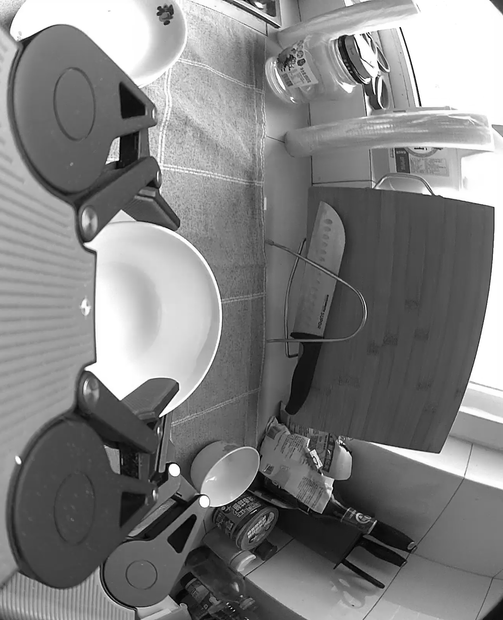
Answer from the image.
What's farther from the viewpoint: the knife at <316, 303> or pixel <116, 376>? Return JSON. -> {"answer": "knife at <316, 303>"}
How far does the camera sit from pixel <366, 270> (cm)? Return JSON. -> {"answer_cm": 33.3}
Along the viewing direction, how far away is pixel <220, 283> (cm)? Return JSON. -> {"answer_cm": 34.8}
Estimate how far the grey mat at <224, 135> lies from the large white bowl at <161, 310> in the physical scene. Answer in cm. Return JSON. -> {"answer_cm": 25.4}
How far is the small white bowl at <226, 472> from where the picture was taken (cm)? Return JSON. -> {"answer_cm": 39.9}
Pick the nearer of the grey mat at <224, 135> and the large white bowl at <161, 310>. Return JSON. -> {"answer": "large white bowl"}
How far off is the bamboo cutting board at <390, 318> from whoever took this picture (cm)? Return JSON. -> {"answer_cm": 33.0}
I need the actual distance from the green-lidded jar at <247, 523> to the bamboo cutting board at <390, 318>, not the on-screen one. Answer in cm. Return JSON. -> {"answer_cm": 39.4}
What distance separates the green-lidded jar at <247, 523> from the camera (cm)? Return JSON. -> {"answer_cm": 38.1}
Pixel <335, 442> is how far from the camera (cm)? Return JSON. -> {"answer_cm": 44.1}
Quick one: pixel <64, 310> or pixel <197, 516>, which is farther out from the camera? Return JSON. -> {"answer": "pixel <197, 516>"}
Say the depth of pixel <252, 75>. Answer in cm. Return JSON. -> {"answer_cm": 30.9}
